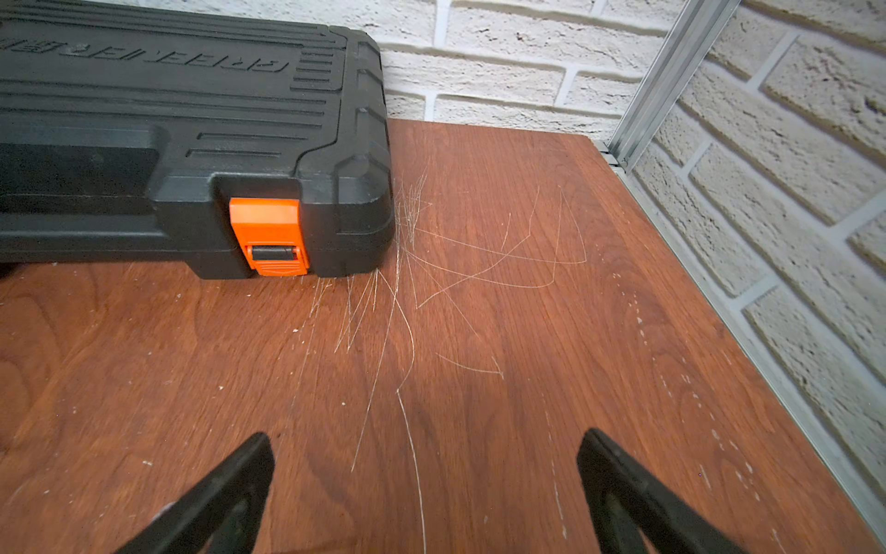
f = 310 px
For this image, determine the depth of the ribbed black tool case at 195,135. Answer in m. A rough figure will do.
0.17 m from the camera.

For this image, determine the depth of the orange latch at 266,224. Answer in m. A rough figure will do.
0.17 m from the camera.

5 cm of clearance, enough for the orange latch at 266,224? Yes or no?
yes

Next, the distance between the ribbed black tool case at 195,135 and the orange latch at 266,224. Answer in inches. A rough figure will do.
Somewhere around 2 in.

